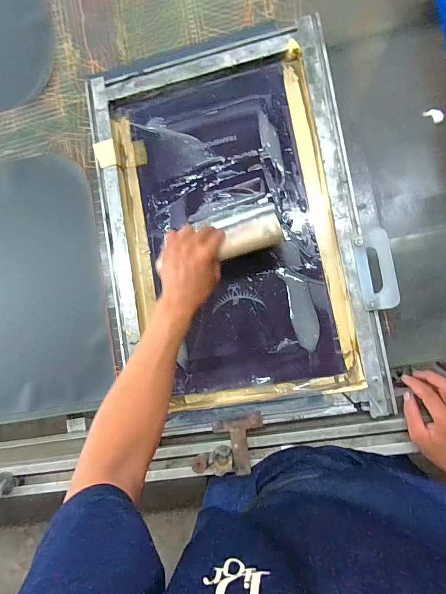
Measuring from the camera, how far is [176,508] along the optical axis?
568mm

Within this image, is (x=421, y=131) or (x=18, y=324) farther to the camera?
(x=18, y=324)

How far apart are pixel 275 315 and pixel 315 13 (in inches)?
20.17

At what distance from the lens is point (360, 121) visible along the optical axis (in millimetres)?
557

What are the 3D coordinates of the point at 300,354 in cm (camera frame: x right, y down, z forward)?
(12.9, 9.6, 56.6)

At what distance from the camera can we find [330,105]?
54.1 centimetres

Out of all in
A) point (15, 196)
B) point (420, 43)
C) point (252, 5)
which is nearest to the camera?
point (420, 43)

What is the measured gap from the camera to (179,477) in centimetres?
57.4

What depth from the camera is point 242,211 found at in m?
0.59

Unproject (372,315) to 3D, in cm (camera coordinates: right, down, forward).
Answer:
(23.1, 2.8, 52.2)

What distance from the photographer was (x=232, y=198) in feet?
1.96

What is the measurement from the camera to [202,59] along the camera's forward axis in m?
0.58

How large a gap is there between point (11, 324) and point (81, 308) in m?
0.15

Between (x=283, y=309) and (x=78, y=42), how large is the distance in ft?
2.13

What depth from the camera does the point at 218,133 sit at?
60.4 centimetres

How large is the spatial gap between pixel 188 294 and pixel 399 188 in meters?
0.39

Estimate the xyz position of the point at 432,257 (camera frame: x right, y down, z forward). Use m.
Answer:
(0.332, -0.063, 0.530)

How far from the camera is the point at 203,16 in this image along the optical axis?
2.023 ft

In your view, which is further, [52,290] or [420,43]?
[52,290]

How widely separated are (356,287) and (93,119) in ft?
1.80

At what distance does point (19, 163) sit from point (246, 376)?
0.60 m

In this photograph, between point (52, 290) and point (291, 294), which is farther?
point (52, 290)

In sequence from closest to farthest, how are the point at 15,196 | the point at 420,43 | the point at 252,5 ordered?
the point at 420,43
the point at 252,5
the point at 15,196
